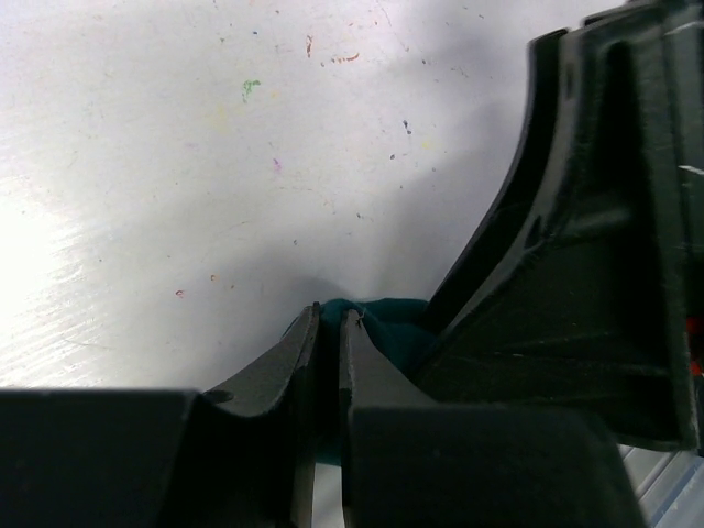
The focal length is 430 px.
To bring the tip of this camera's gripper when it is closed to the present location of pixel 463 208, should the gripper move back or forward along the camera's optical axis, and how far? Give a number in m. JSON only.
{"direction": "forward", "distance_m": 0.050}

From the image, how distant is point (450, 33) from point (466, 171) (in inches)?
2.57

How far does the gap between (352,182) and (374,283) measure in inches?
1.65

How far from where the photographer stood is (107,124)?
13.6 cm

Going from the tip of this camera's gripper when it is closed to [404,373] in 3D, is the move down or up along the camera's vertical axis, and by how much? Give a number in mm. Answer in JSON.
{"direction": "down", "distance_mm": 18}

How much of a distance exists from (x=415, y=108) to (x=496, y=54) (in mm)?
62

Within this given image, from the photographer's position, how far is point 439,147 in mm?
194

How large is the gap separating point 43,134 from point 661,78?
0.512ft

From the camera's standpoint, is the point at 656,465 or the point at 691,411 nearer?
the point at 691,411

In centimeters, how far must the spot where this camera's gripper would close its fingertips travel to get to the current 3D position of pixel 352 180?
5.8

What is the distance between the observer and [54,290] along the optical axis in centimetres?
12.8

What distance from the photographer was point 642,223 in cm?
8.9

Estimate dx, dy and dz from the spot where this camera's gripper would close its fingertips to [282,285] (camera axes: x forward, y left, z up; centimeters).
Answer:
(1.0, 1.9, 1.1)

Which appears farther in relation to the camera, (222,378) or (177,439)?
(222,378)

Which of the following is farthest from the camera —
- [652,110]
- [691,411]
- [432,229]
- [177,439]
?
[432,229]

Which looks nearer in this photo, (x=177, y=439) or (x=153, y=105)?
(x=177, y=439)

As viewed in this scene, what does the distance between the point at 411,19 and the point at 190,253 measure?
14.1cm

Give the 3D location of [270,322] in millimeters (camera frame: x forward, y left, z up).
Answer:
(157, 29, -20)

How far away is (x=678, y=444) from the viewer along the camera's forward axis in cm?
10.5

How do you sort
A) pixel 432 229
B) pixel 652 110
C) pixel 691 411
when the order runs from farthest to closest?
pixel 432 229, pixel 691 411, pixel 652 110

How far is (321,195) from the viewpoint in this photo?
0.550 ft

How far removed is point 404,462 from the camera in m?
0.031

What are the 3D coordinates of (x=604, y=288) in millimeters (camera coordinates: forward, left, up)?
(106, -63, -5)

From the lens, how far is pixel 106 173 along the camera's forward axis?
13.5cm

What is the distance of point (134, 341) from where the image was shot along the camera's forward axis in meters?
0.137

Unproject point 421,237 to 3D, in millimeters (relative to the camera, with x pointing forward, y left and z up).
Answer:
(188, -31, 13)

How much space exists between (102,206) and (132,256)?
0.018m
